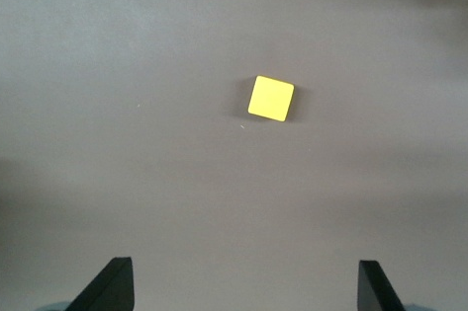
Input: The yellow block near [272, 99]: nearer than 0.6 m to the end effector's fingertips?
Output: Yep.
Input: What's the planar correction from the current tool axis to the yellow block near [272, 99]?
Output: Right: 0.011 m, up: 0.062 m.
